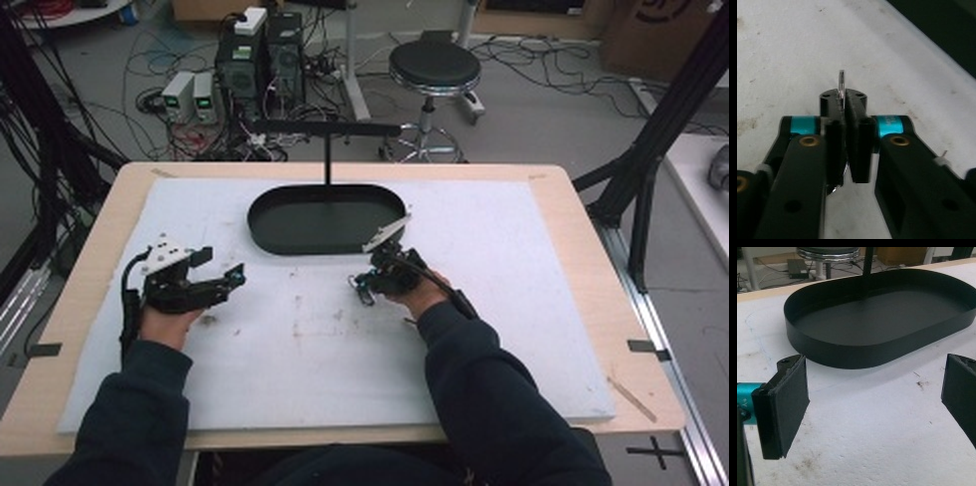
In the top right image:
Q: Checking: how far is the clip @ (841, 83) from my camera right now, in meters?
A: 0.125
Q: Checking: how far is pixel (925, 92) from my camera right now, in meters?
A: 0.132
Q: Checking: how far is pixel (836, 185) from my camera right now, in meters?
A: 0.104
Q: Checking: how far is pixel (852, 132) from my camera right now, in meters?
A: 0.091
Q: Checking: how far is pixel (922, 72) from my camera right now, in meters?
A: 0.136
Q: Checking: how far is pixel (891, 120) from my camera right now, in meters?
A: 0.089
